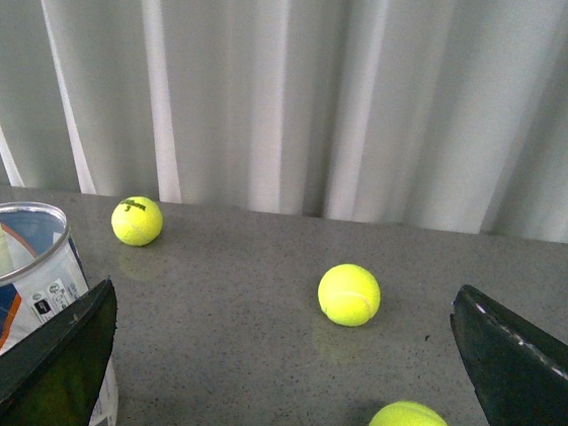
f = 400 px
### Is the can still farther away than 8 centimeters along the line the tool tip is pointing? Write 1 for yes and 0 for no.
1

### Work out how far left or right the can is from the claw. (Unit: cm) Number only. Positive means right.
-16.3

